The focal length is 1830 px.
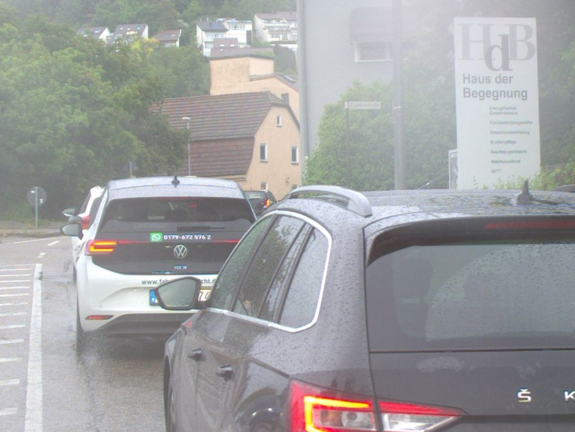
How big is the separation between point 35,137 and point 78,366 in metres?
57.5

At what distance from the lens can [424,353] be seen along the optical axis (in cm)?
457

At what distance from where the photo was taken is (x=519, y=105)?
2795cm

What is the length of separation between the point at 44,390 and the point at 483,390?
932cm

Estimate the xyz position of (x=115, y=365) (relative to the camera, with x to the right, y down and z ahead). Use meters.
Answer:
(-1.41, 1.21, 14.98)

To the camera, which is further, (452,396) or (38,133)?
(38,133)

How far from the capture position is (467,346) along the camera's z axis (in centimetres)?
448

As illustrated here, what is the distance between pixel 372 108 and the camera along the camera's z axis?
121 feet

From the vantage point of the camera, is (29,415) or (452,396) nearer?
(452,396)

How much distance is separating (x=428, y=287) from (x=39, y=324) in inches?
594

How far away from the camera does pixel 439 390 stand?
4.55 meters

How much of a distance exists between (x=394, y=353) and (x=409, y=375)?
121 mm

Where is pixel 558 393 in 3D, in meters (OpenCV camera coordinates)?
(0.67, 0.43, 4.51)

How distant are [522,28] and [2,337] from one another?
12615 millimetres

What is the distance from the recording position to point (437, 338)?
4.49 meters

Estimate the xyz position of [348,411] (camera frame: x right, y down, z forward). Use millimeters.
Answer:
(154, 487, 4601)

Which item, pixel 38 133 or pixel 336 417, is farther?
pixel 38 133

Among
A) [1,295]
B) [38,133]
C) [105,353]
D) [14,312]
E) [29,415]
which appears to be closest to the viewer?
[29,415]

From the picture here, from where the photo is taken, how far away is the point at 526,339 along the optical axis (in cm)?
447

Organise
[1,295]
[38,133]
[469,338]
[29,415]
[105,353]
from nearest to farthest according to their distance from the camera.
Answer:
[469,338] → [29,415] → [105,353] → [1,295] → [38,133]

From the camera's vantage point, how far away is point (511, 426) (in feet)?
14.6

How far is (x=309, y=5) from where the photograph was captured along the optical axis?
45.7m

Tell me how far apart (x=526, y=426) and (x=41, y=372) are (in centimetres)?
1038
